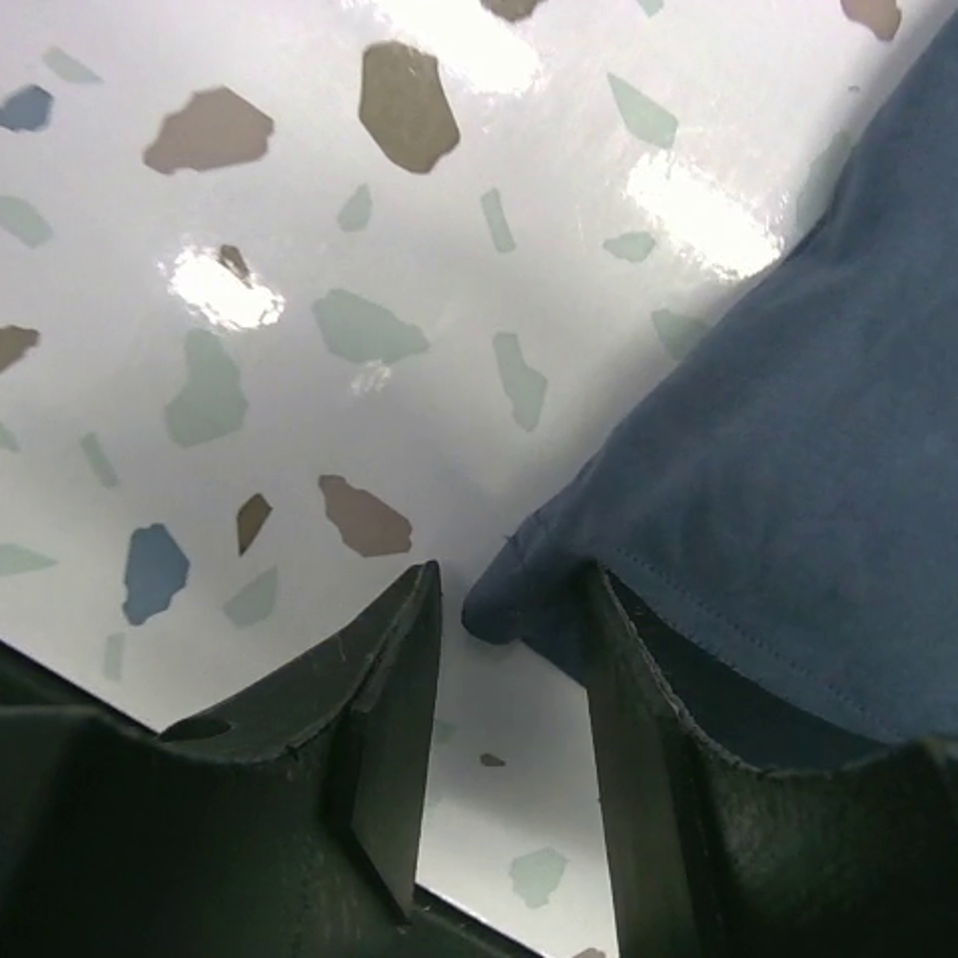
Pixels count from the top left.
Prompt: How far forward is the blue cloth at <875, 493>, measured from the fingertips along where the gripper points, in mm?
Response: 12 millimeters

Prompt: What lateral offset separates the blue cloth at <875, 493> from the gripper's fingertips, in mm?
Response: Right by 68 millimeters

